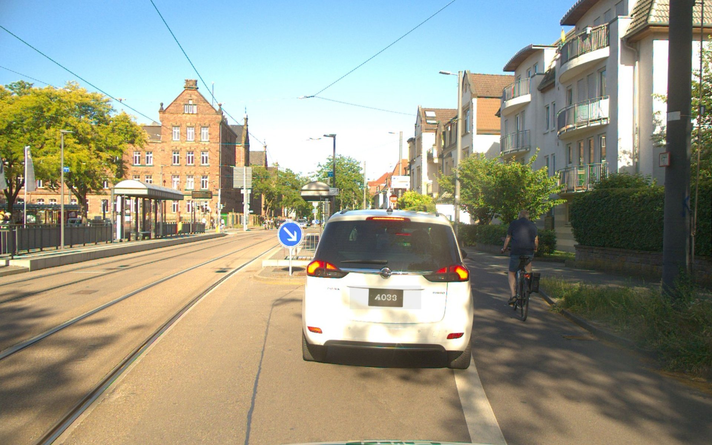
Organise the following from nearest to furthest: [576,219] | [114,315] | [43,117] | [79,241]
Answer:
[114,315]
[576,219]
[79,241]
[43,117]

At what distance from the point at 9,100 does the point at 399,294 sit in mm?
57539

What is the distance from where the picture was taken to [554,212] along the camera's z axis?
109 feet

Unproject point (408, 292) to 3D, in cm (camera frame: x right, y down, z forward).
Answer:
(46, 69, 592)

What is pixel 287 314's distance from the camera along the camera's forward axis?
9682 millimetres

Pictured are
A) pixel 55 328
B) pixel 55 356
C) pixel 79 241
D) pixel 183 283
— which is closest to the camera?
pixel 55 356

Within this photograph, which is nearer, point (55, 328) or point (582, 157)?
point (55, 328)

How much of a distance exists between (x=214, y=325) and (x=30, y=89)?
5827 cm

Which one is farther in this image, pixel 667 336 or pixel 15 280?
pixel 15 280

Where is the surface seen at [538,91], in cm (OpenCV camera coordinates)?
(1017, -700, 3455)

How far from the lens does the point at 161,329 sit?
27.9 feet

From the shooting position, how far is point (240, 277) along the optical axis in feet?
51.2

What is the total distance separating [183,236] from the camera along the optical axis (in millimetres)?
40197

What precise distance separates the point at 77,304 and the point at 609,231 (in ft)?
45.5

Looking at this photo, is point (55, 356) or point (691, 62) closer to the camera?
point (55, 356)

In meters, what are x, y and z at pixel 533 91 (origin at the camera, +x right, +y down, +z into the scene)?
(10.05, -7.08, 35.00)

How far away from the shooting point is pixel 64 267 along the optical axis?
62.7ft

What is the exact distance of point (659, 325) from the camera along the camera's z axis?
7.87 metres

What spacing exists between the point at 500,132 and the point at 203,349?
3668 centimetres

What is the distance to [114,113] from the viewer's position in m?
56.5

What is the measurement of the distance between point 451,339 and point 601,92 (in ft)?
79.2

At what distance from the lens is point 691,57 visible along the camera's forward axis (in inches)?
340

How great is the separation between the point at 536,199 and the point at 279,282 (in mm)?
18677
